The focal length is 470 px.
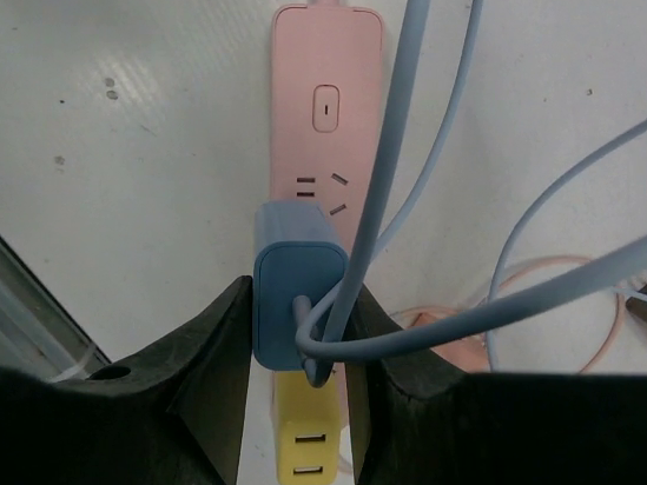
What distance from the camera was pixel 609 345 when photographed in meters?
0.29

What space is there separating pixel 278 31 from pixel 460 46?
8.8 centimetres

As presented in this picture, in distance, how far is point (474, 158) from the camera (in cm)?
23.0

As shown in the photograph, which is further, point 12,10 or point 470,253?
point 470,253

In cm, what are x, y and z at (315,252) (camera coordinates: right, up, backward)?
(-0.2, -0.3, -13.1)

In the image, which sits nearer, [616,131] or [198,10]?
[198,10]

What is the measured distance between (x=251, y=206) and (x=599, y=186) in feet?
0.60

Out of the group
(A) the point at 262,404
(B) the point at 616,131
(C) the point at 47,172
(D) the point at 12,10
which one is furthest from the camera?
(B) the point at 616,131

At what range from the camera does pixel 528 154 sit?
0.23 metres

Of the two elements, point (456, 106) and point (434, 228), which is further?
point (434, 228)

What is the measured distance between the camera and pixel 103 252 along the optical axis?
0.22 m

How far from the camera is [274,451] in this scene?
88 mm

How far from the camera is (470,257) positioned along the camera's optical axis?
0.824ft

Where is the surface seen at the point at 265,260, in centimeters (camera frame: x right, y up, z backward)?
(-1.6, -0.5, -12.9)

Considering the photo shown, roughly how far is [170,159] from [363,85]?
94mm

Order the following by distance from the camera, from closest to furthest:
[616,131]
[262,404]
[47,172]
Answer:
[262,404], [47,172], [616,131]

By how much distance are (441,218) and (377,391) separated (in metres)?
0.22

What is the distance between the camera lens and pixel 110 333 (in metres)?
0.24

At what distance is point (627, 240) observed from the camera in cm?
26.1

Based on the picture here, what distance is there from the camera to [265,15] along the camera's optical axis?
19.3 cm

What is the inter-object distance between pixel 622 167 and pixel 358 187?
15.0 centimetres

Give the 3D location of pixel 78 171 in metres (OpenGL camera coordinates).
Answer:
(-0.112, 0.033, -0.207)

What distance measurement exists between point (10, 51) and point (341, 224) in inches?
6.15
